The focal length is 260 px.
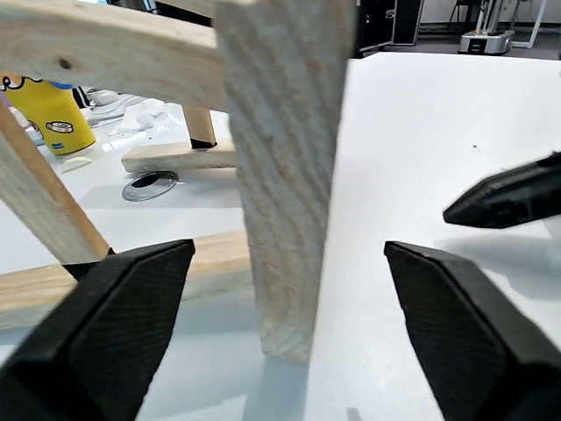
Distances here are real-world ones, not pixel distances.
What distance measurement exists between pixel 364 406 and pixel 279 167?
0.107 metres

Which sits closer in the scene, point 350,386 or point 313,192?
point 313,192

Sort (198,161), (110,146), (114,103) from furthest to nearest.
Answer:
(114,103)
(110,146)
(198,161)

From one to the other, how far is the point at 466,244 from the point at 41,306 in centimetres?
24.7

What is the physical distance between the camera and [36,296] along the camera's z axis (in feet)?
0.460

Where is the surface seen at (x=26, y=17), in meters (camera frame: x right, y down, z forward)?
(-0.072, -0.059, 0.071)

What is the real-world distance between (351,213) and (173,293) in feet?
0.521

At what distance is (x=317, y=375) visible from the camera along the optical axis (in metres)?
0.125

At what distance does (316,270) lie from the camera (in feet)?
0.306

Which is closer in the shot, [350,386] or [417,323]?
[417,323]

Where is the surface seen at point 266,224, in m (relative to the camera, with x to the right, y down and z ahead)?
(-0.006, -0.001, 0.085)

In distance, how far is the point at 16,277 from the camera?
15.5 centimetres

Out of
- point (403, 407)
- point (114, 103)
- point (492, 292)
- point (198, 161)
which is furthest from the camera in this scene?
point (114, 103)

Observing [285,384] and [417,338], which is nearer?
[417,338]

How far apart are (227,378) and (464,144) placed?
0.295m

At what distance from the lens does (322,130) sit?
0.064 meters

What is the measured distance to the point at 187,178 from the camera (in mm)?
298

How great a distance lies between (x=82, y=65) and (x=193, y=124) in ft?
0.721

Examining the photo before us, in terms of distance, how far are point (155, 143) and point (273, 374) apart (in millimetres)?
389

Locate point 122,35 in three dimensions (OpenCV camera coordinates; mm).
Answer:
(-47, -56, 77)

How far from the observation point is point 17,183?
0.093 meters

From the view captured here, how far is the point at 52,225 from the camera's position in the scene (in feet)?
0.347

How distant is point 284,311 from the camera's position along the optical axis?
0.357 ft
